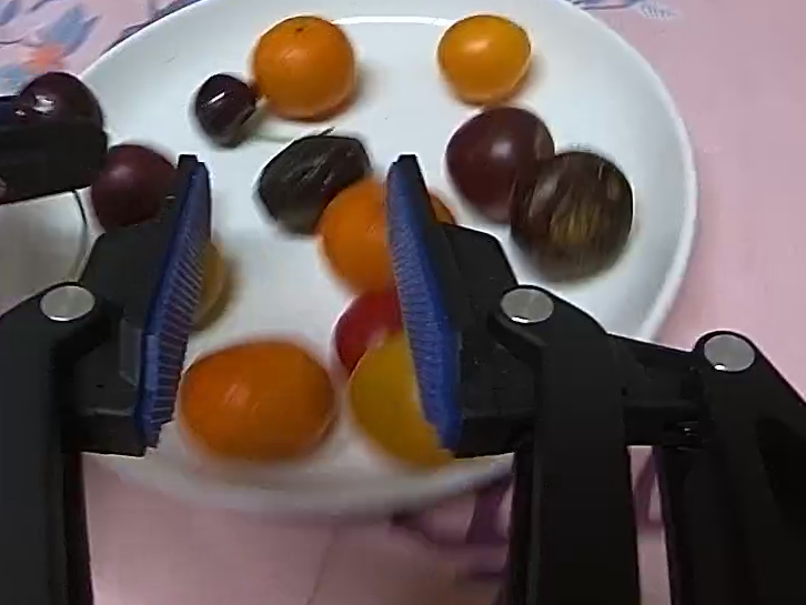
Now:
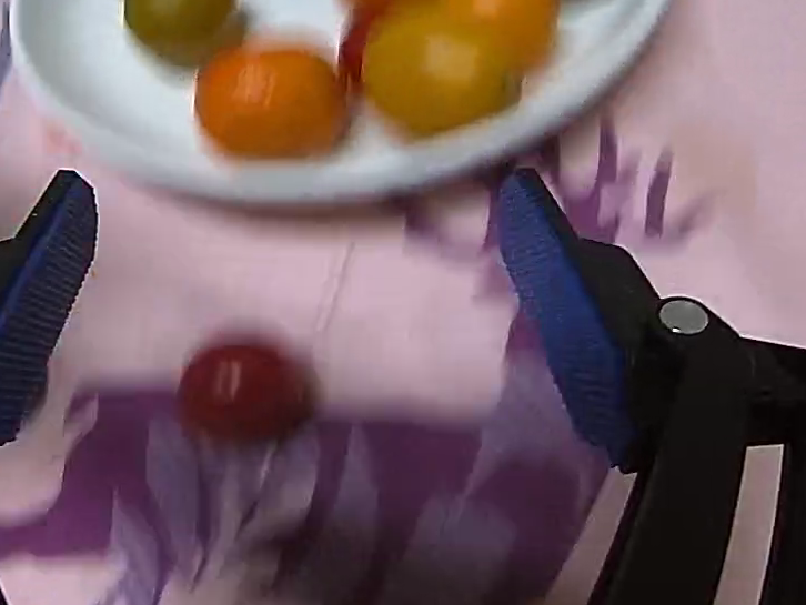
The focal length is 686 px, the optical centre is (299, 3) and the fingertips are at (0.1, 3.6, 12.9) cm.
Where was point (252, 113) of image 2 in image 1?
[237, 422]
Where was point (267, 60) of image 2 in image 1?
[253, 359]
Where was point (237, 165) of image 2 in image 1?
[220, 461]
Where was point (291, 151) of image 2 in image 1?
[278, 454]
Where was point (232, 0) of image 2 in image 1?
[217, 262]
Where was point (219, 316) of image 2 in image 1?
out of view
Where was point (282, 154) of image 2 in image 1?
[268, 456]
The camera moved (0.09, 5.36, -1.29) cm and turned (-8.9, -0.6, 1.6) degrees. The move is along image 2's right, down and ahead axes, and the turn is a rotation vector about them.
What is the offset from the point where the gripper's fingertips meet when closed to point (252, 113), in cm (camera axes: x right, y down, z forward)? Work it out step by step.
In image 1: (237, 422)
Lens distortion: too large to triangulate
Depth by eye: about 17.7 cm
Right of the camera = (x - centre x) * depth / focal length = (252 - 299) * 17.7 / 686 = -1.2 cm
Down from the camera = (y - centre y) * depth / focal length = (113 - 3) * 17.7 / 686 = 2.8 cm
Offset = (right, down, depth) - fingertips = (-1.2, 2.8, 17.7) - (0.1, 3.6, 12.9) = (-1.3, -0.8, 4.8) cm
Between the fingers? no
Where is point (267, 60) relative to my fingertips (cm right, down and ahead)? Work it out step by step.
In image 1: (253, 359)
Lens distortion: too large to triangulate
Depth by eye: about 18.1 cm
Right of the camera = (x - centre x) * depth / focal length = (267 - 299) * 18.1 / 686 = -0.8 cm
Down from the camera = (y - centre y) * depth / focal length = (60 - 3) * 18.1 / 686 = 1.5 cm
Offset = (right, down, depth) - fingertips = (-0.8, 1.5, 18.1) - (0.1, 3.6, 12.9) = (-0.9, -2.1, 5.2) cm
Between the fingers? no
